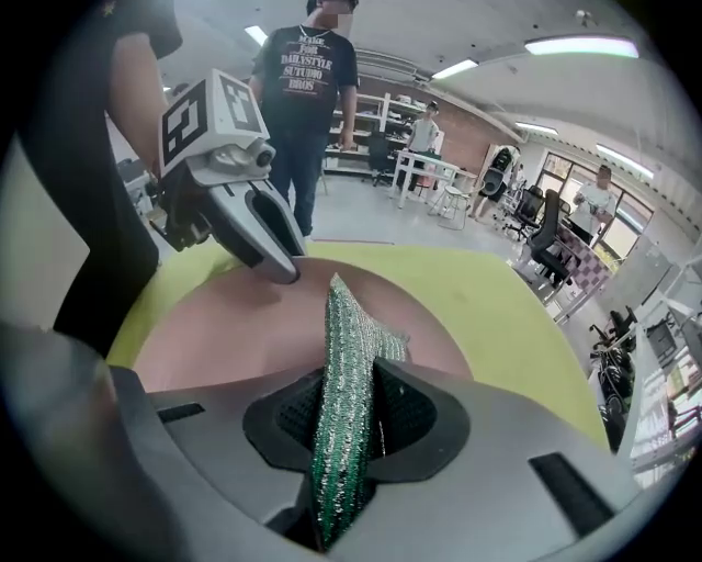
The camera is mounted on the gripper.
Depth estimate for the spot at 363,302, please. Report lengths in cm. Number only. 16.0
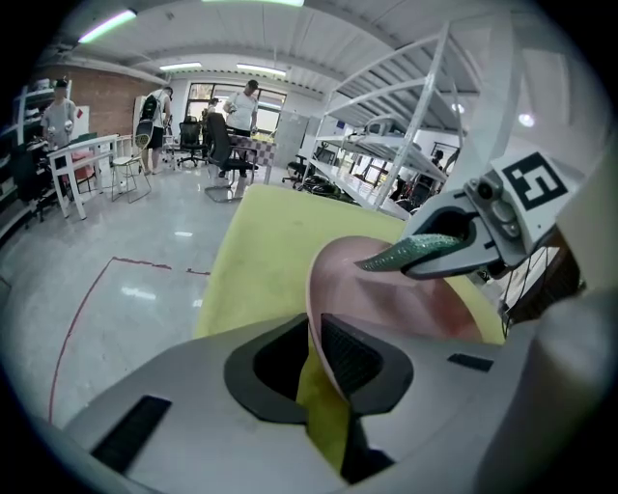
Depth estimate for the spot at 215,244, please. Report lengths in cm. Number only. 109.6
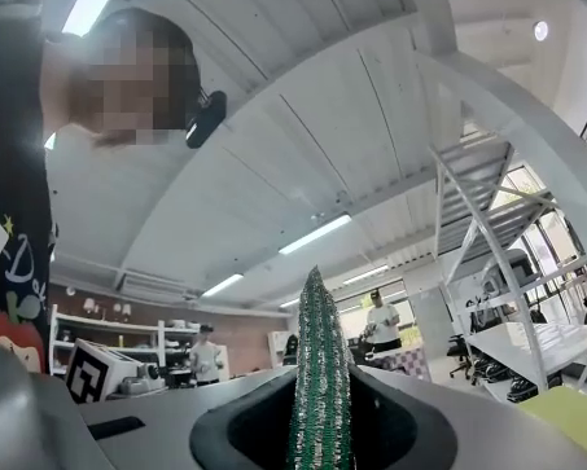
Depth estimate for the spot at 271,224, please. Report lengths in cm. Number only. 311.6
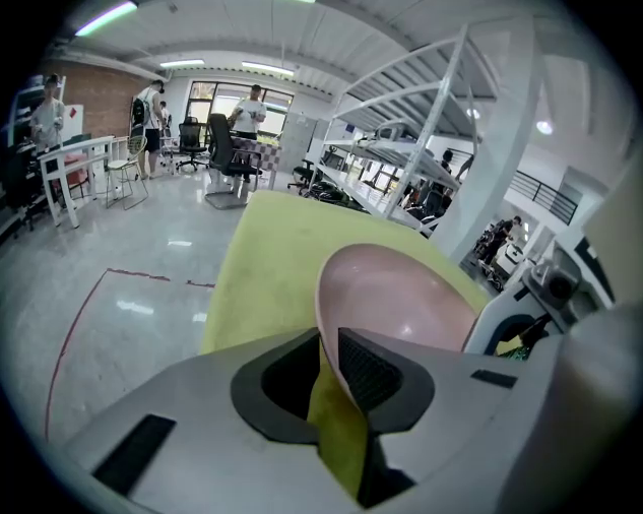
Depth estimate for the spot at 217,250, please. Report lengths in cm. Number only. 111.9
